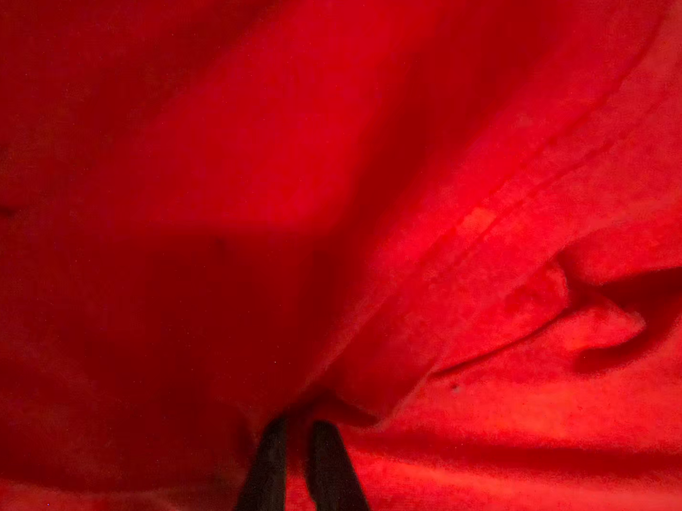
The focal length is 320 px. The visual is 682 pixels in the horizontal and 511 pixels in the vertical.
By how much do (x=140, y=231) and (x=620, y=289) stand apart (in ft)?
0.40

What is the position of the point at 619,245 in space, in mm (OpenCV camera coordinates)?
(68, -2, 90)

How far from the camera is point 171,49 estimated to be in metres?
0.07

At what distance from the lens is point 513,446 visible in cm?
10.2

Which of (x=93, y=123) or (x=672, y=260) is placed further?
(x=672, y=260)

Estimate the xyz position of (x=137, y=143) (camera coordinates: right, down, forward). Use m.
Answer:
(-0.048, -0.025, 0.068)

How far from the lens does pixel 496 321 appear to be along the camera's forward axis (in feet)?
0.29

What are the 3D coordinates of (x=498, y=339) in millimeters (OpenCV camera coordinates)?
(40, 20, 90)

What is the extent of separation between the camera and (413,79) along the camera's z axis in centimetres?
7.1

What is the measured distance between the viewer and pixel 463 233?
0.08 m

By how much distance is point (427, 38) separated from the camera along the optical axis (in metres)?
0.07

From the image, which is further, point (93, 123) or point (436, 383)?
point (436, 383)

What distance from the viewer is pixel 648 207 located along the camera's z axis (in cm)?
8.0

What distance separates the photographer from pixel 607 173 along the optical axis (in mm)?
76

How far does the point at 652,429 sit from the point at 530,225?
0.07 meters

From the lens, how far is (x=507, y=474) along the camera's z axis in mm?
101

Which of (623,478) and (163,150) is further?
(623,478)

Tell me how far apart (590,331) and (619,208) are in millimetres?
30

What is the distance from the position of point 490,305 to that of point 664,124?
4.8cm

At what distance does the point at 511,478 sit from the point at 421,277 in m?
0.07

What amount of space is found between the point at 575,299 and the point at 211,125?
98 mm
